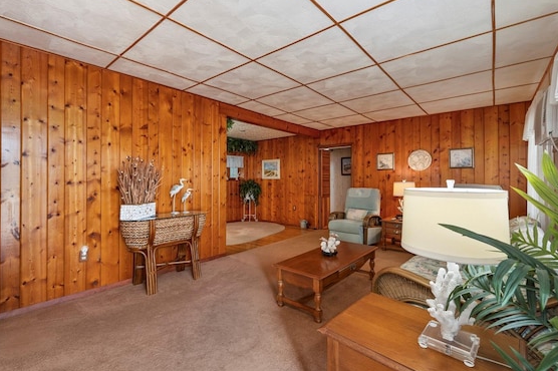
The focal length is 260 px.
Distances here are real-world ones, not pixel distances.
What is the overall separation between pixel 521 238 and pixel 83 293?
345cm

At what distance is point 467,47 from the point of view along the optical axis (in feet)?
7.74

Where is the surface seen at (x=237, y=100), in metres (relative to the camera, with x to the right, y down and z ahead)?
(-0.64, -1.29, 3.90)

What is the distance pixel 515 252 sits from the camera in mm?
657

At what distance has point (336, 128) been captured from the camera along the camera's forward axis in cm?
600

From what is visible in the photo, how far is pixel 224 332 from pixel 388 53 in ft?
9.28

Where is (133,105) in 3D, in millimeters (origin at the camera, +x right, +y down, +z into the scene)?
(-1737, -953, 3015)

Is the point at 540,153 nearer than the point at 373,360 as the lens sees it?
No

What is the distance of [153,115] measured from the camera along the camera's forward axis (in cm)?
319

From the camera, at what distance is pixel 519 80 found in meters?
3.16

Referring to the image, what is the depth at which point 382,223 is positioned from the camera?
4.47 meters

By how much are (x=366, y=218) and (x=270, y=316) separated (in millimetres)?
2853

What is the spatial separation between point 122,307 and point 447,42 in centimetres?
375

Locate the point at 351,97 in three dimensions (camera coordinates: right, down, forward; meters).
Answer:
(1.04, -1.27, 3.76)

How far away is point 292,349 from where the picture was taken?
1.80m

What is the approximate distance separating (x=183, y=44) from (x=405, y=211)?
2.25 metres

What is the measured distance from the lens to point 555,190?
32.1 inches

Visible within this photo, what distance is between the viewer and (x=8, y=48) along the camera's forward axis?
7.12ft

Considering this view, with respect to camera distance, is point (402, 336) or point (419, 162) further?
point (419, 162)

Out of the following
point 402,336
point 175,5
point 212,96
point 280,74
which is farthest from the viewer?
point 212,96

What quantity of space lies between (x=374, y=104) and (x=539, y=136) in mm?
1977

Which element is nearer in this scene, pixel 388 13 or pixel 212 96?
pixel 388 13

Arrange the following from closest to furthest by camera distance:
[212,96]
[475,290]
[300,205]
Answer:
[475,290], [212,96], [300,205]
